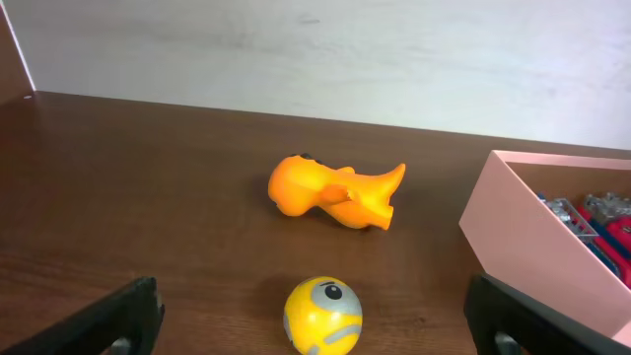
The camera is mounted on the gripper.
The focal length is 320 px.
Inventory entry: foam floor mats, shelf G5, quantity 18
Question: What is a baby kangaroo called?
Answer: A joey

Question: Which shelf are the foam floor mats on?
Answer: Shelf G5

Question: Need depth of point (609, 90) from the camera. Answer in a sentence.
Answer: It's 22 inches away.

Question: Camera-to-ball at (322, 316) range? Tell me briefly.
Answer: Roughly 9 inches.

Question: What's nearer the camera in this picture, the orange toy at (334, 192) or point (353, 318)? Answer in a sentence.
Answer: Point (353, 318) sits closer.

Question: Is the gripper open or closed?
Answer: The gripper is open, with its fingers spread wide apart.

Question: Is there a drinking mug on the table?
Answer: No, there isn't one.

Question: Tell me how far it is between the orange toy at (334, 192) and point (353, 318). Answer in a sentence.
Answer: They're about 5 inches apart.

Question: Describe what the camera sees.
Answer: An orange, fish-like toy and a yellow ball with a cartoon face rest on a dark brown wooden surface. An open pink box holding several items is on the right, and a pale wall is behind. Dark, blurry gripper fingers show at the lower left and right edges.

